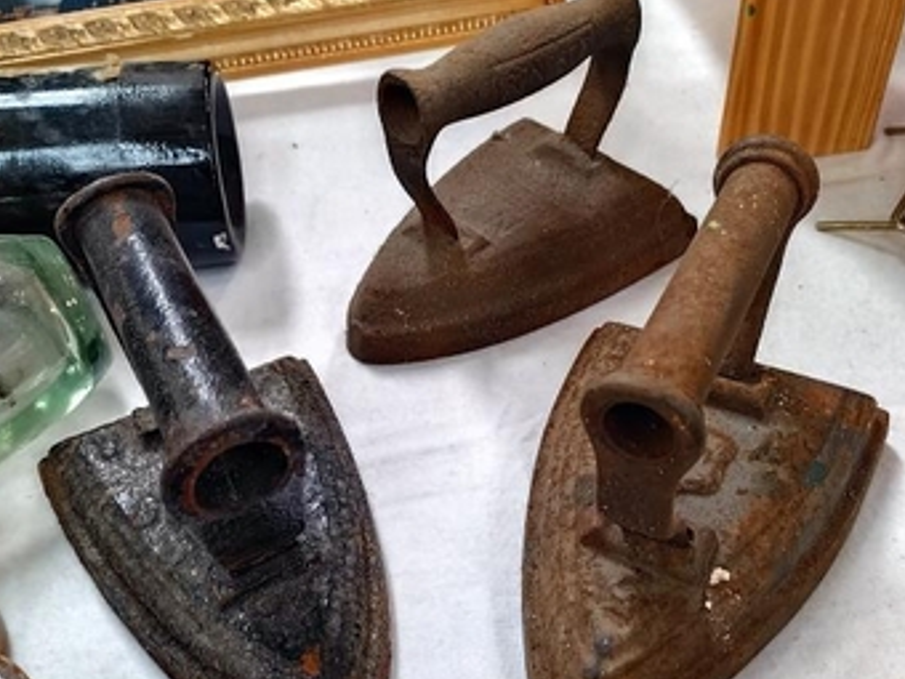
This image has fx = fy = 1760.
Query: Work out how far the green glass bottle is from the camera's viewpoint.
(a) 543 millimetres
(b) 120 millimetres
(c) 57 millimetres
(d) 256 millimetres
Result: a
Query: What's the camera depth reading for the cast iron flat iron at [688, 483]?
(a) 941 millimetres
(b) 1824 millimetres
(c) 250 millimetres
(d) 485 millimetres
Result: d
Query: What's the depth of the curved iron handle at [187, 371] in this frame?
(a) 678 millimetres
(b) 291 millimetres
(c) 444 millimetres
Result: c
